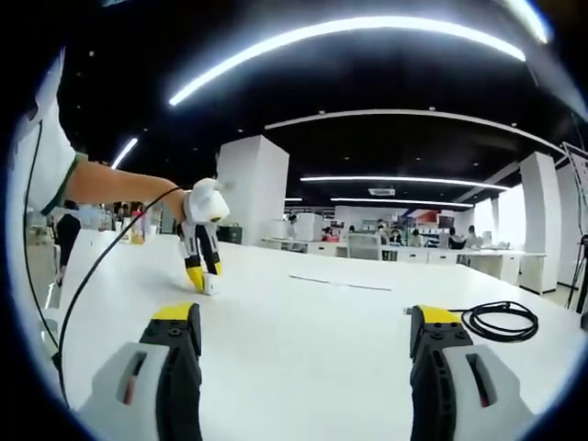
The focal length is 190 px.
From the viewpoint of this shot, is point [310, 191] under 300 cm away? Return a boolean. false
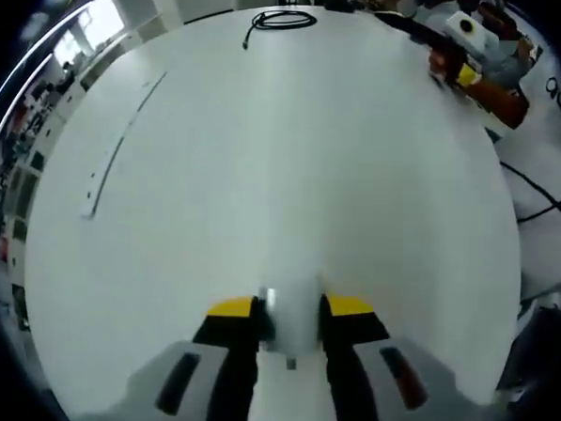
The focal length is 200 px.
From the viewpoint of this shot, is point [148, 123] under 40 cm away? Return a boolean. true
